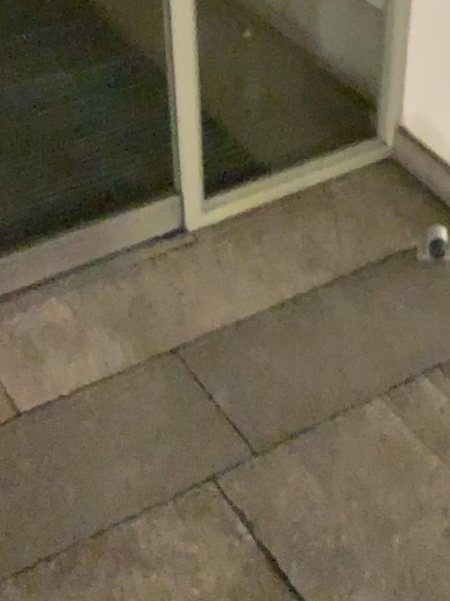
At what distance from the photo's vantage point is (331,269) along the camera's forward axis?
2.71 m

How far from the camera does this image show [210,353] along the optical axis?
8.22 ft

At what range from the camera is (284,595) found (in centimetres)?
205

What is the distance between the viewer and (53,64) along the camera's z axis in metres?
3.47

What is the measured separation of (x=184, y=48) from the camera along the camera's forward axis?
256 centimetres

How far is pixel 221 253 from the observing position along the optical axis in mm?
2752

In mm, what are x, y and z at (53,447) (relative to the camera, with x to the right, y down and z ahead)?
(-344, 293, 2319)

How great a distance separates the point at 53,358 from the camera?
8.22ft

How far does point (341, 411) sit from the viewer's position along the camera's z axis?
93.2 inches

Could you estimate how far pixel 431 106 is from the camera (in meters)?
2.81
